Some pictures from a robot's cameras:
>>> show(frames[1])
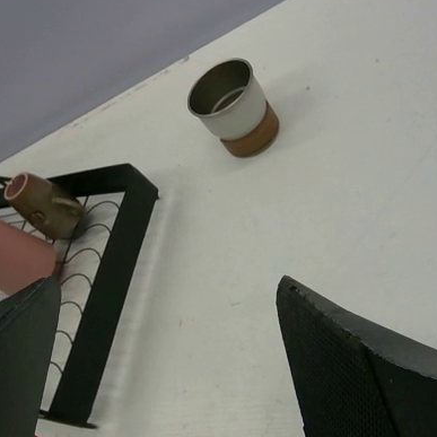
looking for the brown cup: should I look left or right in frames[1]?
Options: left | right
left
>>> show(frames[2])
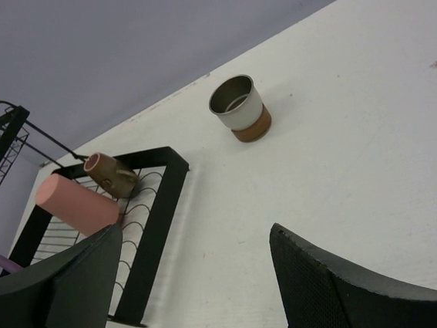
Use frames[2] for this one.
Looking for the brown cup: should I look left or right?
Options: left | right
left
